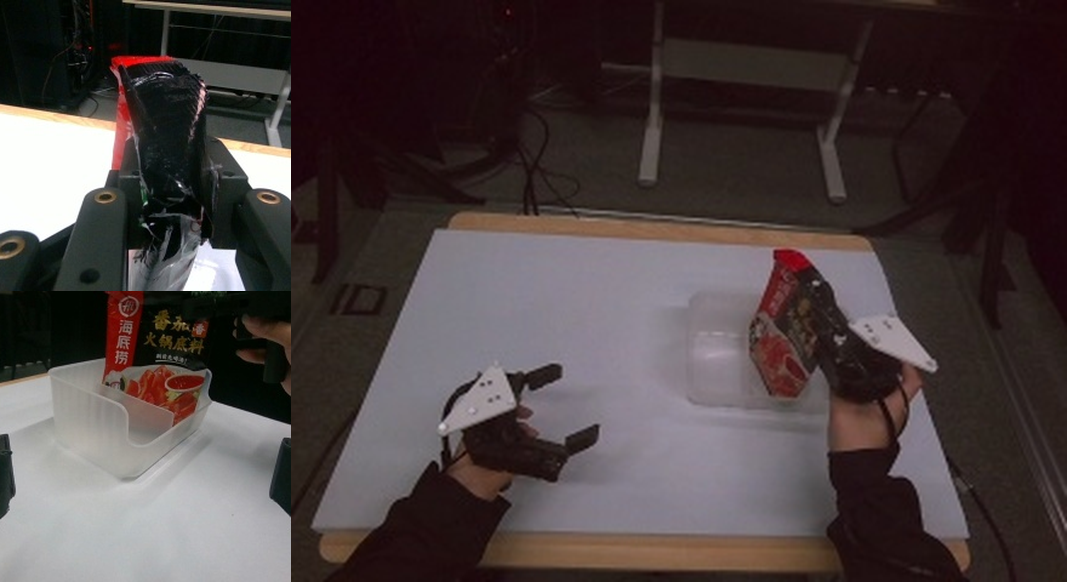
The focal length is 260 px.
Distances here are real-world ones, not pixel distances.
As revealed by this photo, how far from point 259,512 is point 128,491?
0.144 meters

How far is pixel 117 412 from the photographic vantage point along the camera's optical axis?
250 mm

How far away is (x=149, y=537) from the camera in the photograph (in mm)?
237

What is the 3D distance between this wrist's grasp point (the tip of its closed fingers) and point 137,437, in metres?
0.251

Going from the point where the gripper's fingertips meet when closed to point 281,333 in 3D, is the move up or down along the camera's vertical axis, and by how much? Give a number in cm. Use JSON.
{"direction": "up", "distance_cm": 11.6}

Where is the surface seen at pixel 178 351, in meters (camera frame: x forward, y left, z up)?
(0.352, -0.043, 0.112)

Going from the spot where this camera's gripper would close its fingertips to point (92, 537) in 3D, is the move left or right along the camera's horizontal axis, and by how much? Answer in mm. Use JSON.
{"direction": "left", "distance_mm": 43}

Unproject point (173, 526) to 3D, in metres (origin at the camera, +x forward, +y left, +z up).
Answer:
(0.255, -0.026, -0.086)

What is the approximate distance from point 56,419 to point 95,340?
4.124ft

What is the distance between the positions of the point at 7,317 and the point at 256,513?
2572 millimetres

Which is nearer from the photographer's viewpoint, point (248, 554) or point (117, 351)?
point (248, 554)

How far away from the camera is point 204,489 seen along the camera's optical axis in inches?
12.39

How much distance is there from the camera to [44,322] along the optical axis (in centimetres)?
224.8

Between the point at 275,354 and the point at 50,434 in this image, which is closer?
the point at 275,354

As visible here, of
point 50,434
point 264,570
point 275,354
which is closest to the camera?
point 264,570

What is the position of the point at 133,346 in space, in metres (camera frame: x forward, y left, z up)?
(0.356, 0.016, 0.122)

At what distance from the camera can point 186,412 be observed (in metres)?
0.383

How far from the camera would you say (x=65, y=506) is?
0.814 feet

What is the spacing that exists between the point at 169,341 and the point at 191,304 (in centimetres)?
4.9

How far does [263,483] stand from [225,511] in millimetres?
89

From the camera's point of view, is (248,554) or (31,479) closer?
(248,554)

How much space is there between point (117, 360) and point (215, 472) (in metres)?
0.200

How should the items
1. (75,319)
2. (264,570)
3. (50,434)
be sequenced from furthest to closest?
(75,319)
(50,434)
(264,570)

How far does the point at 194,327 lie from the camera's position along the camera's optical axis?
0.339 metres

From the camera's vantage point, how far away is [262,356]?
1.129 feet

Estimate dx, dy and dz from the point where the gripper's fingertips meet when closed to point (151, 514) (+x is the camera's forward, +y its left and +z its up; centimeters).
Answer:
(14.8, -0.7, -7.0)

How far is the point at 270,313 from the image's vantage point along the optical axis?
282mm
